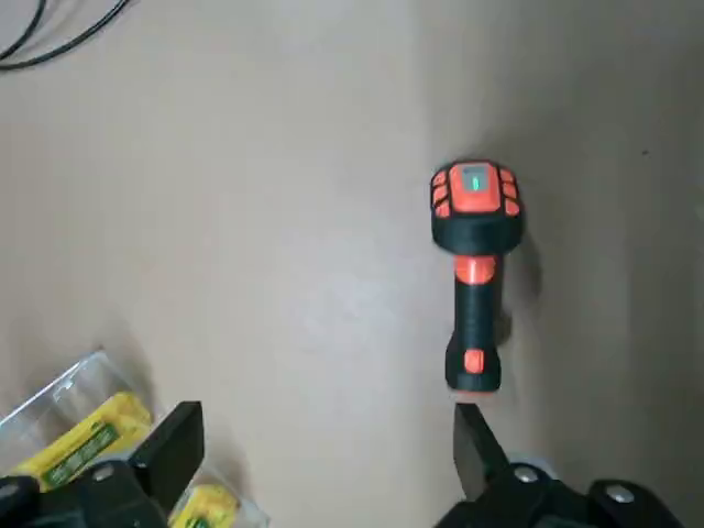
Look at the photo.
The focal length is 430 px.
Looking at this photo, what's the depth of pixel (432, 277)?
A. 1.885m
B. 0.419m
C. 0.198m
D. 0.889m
B
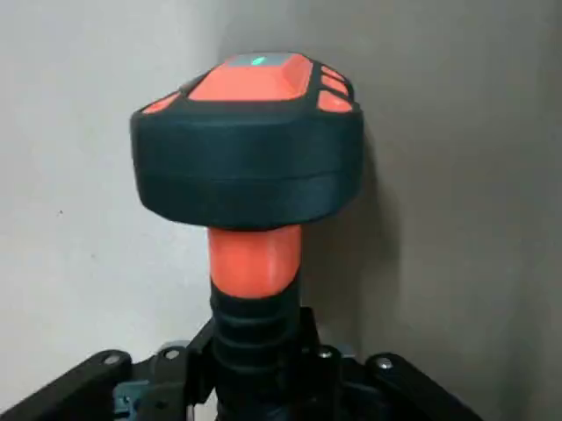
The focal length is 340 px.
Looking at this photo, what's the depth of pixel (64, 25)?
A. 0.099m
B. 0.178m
B
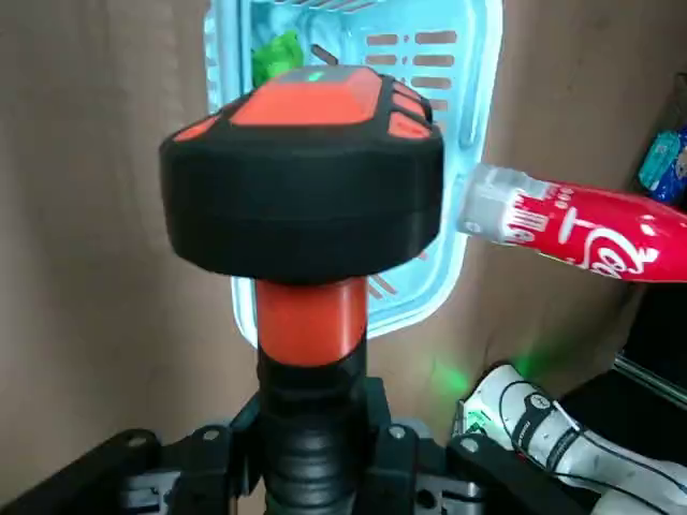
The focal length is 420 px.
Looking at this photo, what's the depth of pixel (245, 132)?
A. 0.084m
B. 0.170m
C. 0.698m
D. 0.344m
A
